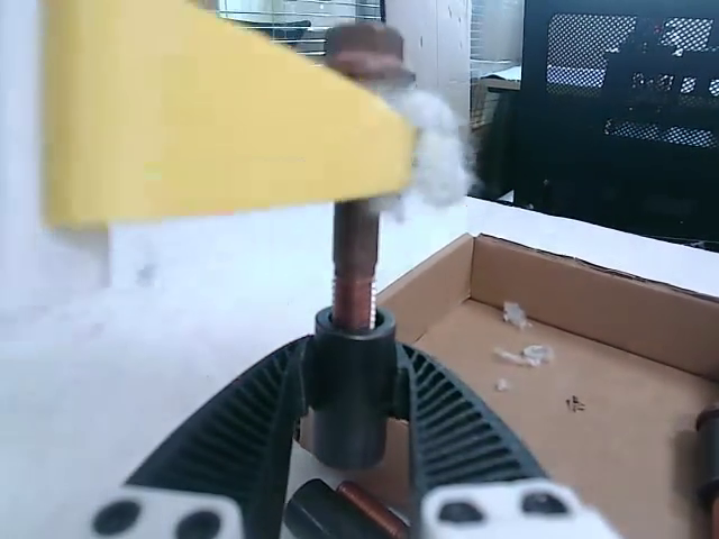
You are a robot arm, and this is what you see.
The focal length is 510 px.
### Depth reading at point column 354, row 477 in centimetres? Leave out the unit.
18.8

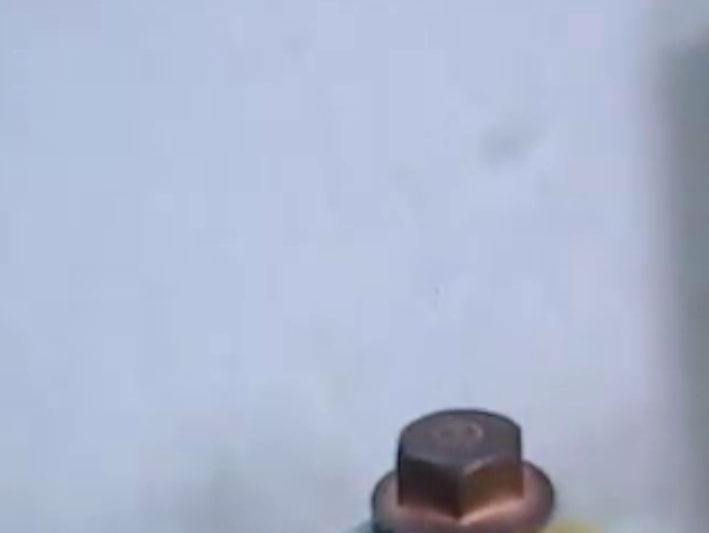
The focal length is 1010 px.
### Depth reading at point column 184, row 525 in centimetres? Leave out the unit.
23.6

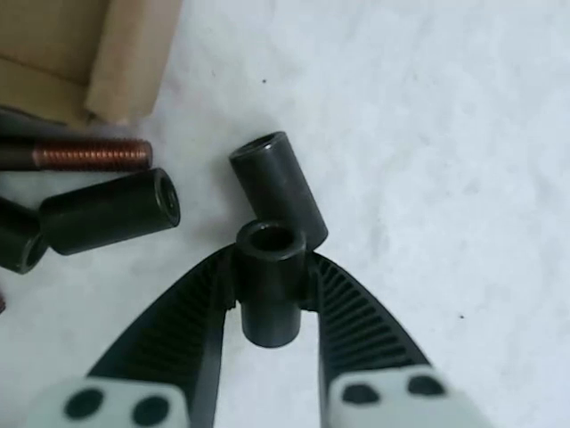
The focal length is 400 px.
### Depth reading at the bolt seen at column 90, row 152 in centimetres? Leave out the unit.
12.1

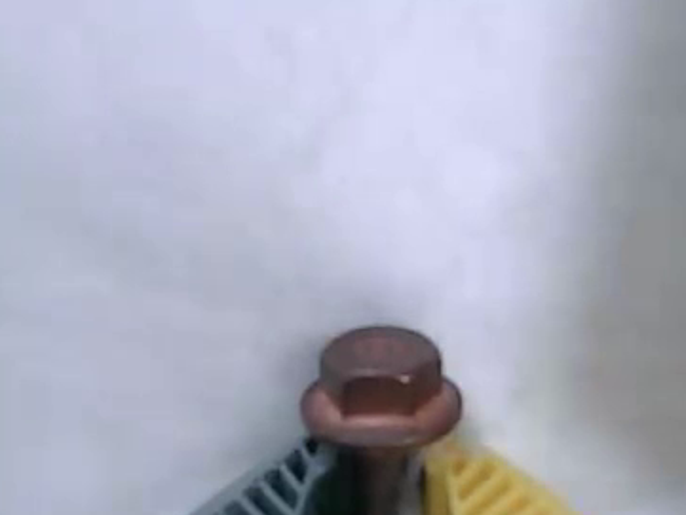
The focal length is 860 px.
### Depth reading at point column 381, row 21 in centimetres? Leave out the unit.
11.9

